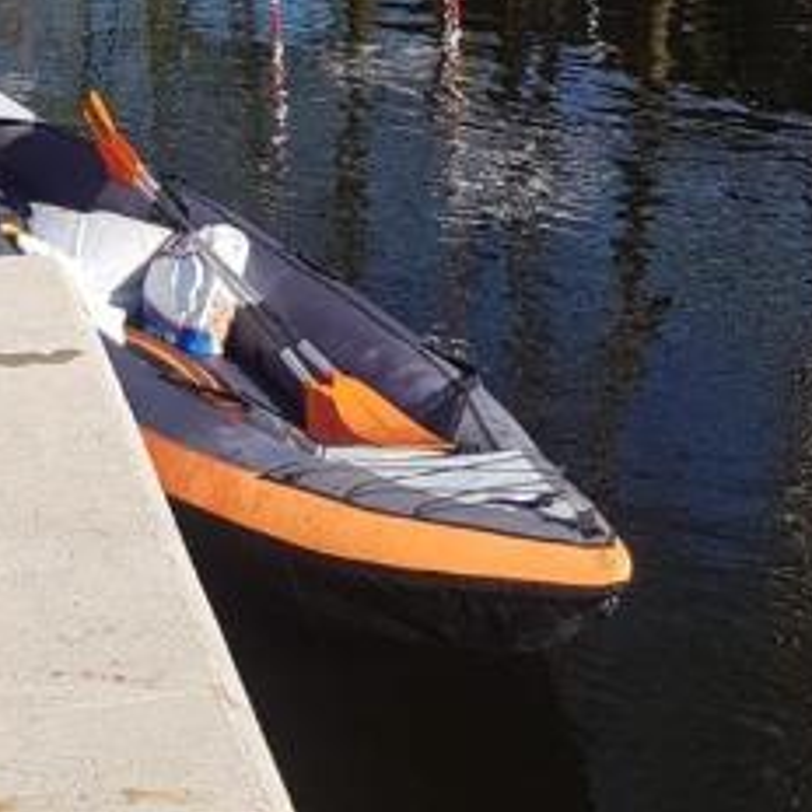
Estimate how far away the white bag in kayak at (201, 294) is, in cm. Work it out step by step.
Edges: (206, 226), (206, 362)
Physical size ≈ 36.5 cm
Size in pixels = 362 − 226 = 136 px
Focal length ≈ 2460 px
Distance = focal length × physical size / size in pixels = 2460 × 36.5 / 136 = 660.2 cm
